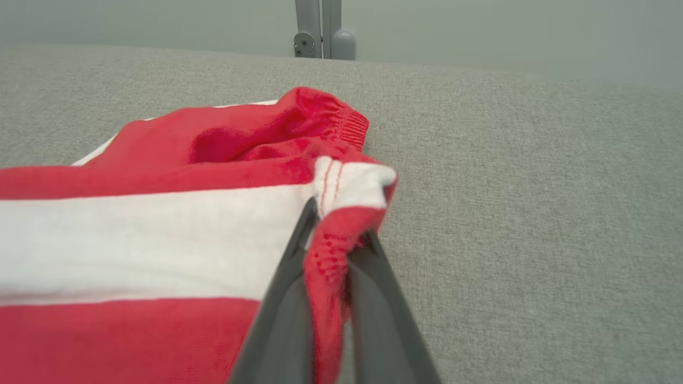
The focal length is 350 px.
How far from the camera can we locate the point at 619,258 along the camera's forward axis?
19.1 cm

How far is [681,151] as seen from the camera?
0.248 meters

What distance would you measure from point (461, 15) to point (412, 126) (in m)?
0.380

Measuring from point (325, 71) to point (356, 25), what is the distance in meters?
0.318

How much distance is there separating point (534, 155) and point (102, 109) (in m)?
0.310

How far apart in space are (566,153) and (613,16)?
41.4 cm

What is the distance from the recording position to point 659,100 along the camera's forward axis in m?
0.292

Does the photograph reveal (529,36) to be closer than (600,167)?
No

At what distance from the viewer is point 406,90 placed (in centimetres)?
28.1

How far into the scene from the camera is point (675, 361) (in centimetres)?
16.1

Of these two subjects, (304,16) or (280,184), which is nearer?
(280,184)

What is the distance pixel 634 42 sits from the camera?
1.702 feet

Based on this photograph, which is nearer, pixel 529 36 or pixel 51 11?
pixel 529 36

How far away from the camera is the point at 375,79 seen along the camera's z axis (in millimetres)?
292

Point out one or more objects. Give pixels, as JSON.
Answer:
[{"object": "garment", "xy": [80, 242]}]

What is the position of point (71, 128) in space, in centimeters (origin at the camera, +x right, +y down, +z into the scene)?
(-19.3, -4.5, 23.5)

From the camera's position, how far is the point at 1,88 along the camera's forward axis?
10.63 inches

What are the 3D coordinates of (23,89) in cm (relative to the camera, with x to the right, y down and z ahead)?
(-26.6, -8.6, 26.9)
